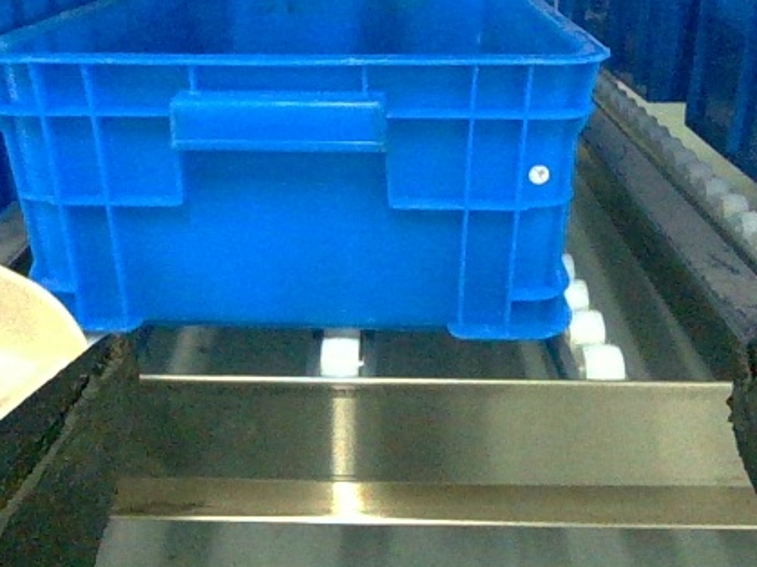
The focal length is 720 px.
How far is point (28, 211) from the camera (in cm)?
39.1
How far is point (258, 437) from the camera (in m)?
0.363
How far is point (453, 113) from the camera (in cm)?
35.3
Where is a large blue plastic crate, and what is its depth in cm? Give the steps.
Pixel: (250, 145)
Opposite edges: (8, 144), (573, 154)
Size in pixels = sqrt((573 - 8)**2 + (154 - 144)**2) = 565 px
Physical size ~ 29.5 cm
Distance = focal length * physical size / size in pixels = 720 * 29.5 / 565 = 37.6 cm
